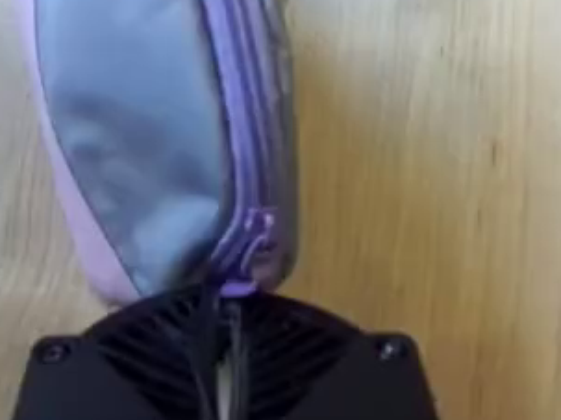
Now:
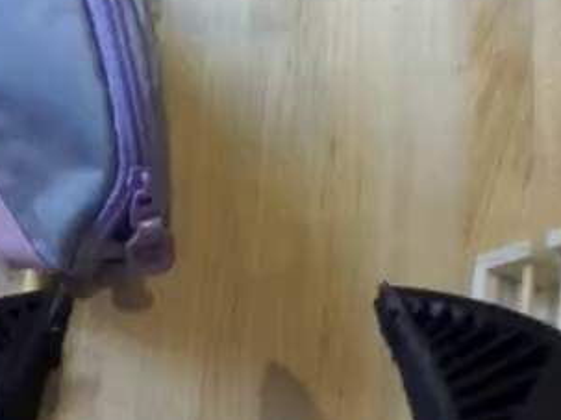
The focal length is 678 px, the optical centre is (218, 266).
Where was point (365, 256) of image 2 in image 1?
[532, 291]
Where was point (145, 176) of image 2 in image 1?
[268, 219]
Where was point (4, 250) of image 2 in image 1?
[101, 286]
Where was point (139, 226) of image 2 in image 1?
[255, 275]
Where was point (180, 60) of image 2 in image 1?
[309, 49]
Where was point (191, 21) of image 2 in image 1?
[323, 2]
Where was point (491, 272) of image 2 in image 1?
out of view
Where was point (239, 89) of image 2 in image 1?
[380, 83]
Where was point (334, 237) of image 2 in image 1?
[493, 264]
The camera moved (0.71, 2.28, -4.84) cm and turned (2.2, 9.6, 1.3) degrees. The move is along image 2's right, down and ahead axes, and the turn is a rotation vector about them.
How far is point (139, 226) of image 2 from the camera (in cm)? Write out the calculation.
Match in image 1: (255, 275)
Lens distortion: small
With the camera's turn undone = (255, 275) rotated by (-2.2, -9.6, -1.3) degrees = (142, 302)
Shift in y = 302 - 226 = 76 px
Pixels from centre = 302 - 266 = 36 px
Depth = (focal length * move down - pixels from centre * move ahead) / shift = (678 * 2.28 - 36 * (-4.84)) / 76 = (1545.84 - (-174.24)) / 76 = 1720.08 / 76 = 22.6 cm
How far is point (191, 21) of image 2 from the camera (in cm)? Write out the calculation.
Match in image 1: (323, 2)
Lens distortion: small
With the camera's turn undone = (323, 2) rotated by (-2.2, -9.6, -1.3) degrees = (202, 33)
Shift in y = 33 - 21 = 12 px
Pixels from centre = 33 - 266 = -233 px
Depth = (focal length * move down - pixels from centre * move ahead) / shift = (678 * 2.28 - (-233) * (-4.84)) / 12 = (1545.84 - 1127.72) / 12 = 418.12 / 12 = 34.8 cm
